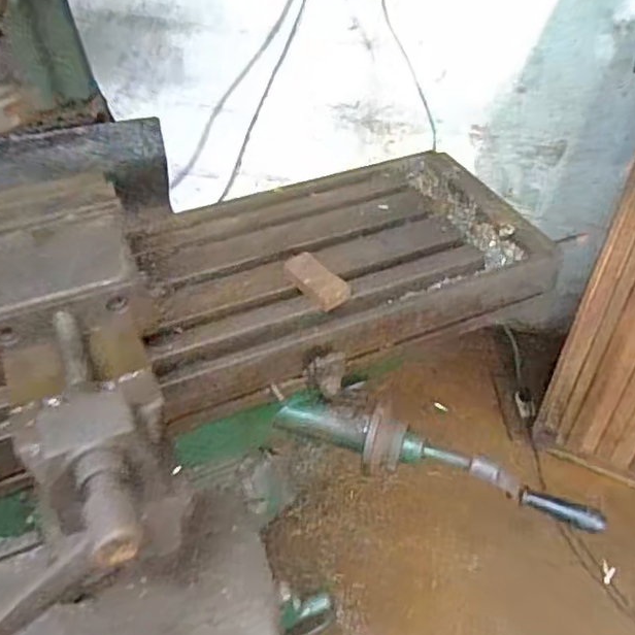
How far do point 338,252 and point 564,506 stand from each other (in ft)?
1.26

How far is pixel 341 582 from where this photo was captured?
4.870 feet

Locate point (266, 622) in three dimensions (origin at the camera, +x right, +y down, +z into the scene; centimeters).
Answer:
(-5.1, 30.2, 66.1)

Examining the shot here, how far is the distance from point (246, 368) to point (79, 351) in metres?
0.17

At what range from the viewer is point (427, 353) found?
1870mm

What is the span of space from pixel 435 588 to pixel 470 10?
4.242ft

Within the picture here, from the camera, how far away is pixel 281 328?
675mm

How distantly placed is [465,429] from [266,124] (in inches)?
38.87

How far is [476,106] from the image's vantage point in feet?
5.42

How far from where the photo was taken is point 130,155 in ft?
3.38

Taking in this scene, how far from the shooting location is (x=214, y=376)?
2.075 feet

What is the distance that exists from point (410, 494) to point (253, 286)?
41.29 inches

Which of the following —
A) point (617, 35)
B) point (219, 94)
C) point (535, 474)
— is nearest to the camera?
point (617, 35)

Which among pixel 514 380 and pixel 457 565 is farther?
pixel 514 380

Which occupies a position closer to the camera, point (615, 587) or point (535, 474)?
point (615, 587)

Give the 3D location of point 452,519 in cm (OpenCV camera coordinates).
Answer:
(31.2, 46.7, 154.2)

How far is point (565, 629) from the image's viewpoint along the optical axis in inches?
55.30

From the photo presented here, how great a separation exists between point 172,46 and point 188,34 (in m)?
0.05

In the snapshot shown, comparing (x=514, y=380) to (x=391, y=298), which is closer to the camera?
(x=391, y=298)

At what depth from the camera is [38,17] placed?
0.96 m

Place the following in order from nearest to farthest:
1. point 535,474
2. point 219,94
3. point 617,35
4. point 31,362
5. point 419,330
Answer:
1. point 31,362
2. point 419,330
3. point 617,35
4. point 535,474
5. point 219,94

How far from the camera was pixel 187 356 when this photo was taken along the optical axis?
2.119 ft

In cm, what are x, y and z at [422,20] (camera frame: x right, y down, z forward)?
(23.9, -67.8, 153.5)
